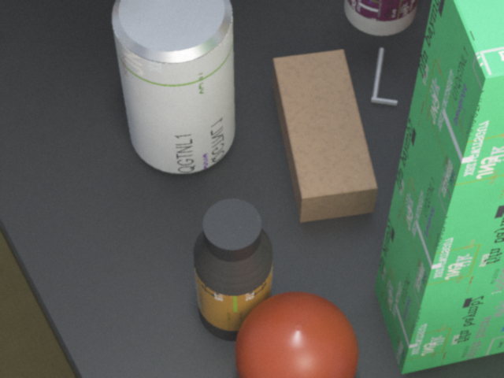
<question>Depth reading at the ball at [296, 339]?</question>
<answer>around 60.8cm</answer>
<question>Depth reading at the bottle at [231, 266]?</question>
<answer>around 61.1cm</answer>
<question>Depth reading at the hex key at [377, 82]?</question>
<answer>around 76.9cm</answer>
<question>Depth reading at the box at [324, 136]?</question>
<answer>around 71.5cm</answer>
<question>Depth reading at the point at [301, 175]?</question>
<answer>around 70.1cm</answer>
